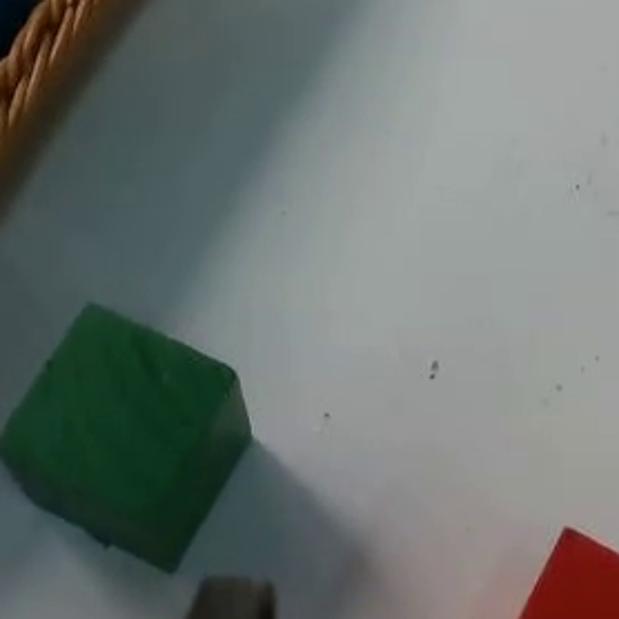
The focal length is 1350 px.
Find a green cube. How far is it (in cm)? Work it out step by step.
Pixel: (128, 439)
Opposite edges: (76, 522), (181, 343)
Apparent size = sqrt((181 - 76)^2 + (522 - 343)^2) = 208 px
Real size ≈ 5.9 cm
Distance from the camera = focal length * real size / apparent size = 1350 * 5.9 / 208 = 38.3 cm
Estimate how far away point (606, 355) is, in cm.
41.8
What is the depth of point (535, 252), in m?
0.435
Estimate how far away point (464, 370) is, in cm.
41.8
